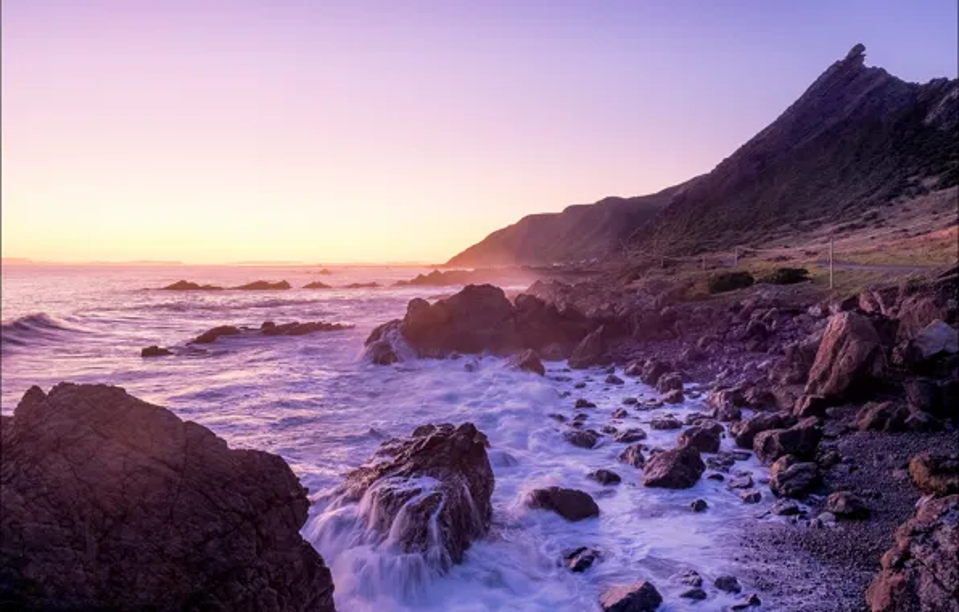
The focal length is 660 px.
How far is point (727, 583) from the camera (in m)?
7.72
